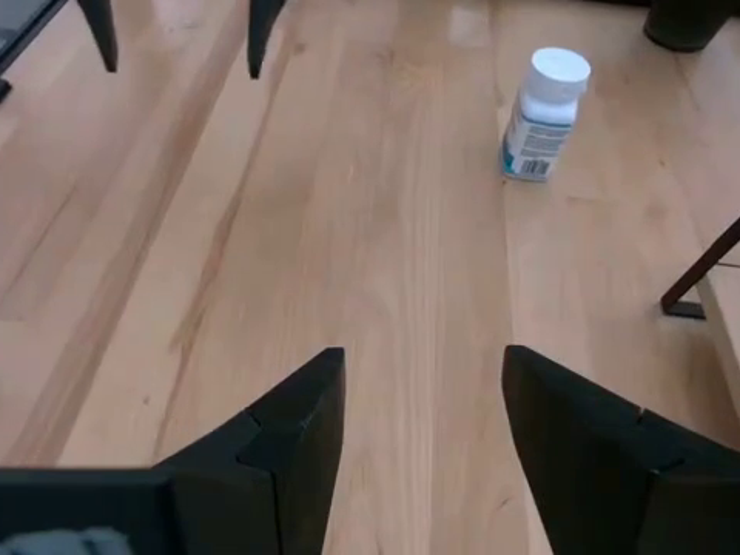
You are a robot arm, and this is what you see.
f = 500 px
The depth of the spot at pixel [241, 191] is 14 in.
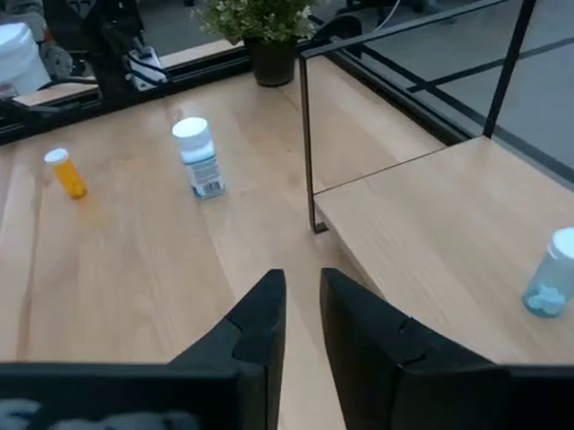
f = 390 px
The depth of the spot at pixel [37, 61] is 82 in.
